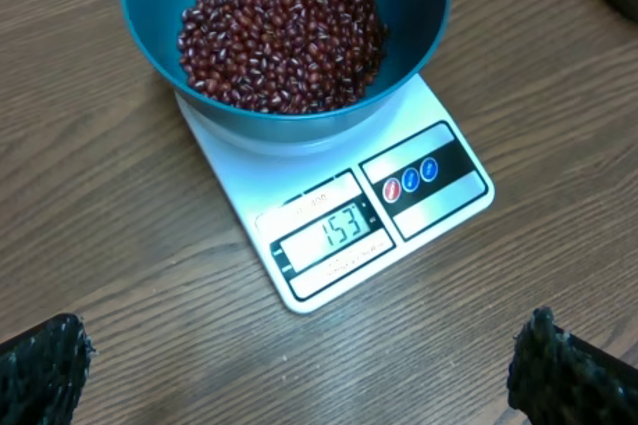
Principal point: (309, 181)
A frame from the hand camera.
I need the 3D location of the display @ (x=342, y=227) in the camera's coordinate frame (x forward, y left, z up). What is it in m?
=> (0.269, -0.020, -0.026)
